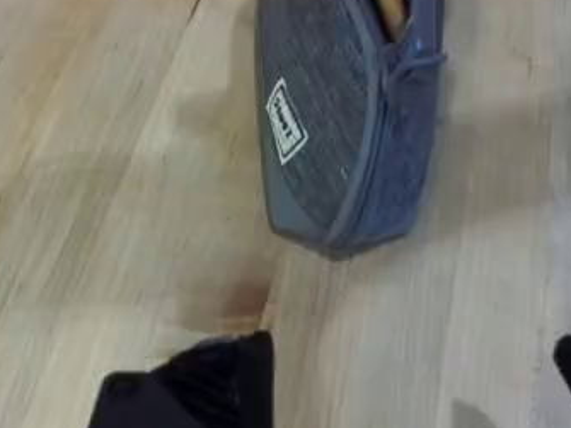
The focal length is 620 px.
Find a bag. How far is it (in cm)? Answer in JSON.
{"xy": [331, 133], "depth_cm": 27.4}
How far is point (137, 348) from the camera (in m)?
0.293
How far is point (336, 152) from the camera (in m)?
0.275
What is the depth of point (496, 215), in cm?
34.2
